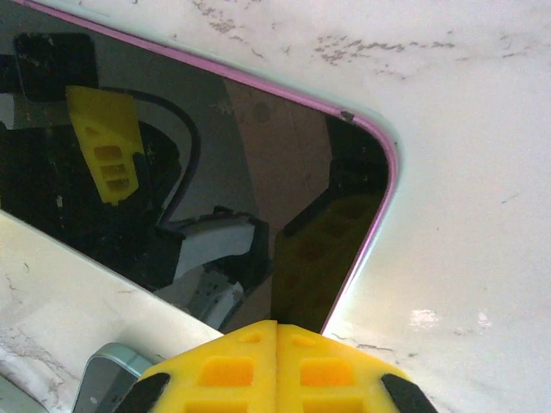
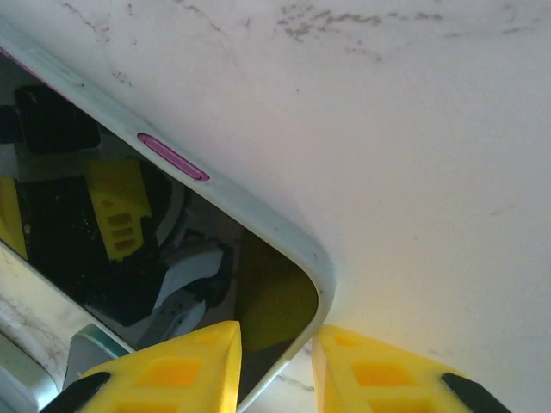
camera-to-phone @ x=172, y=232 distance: 4 in.
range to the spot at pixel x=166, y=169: 3 in.
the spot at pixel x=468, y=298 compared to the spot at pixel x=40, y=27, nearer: The spot at pixel x=468, y=298.
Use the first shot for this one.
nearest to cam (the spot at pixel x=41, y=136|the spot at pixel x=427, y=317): The spot at pixel x=427, y=317.
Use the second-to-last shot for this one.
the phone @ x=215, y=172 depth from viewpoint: 3 in.
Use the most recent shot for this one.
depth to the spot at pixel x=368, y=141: 3 in.
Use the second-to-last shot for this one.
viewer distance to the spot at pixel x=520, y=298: 3 in.
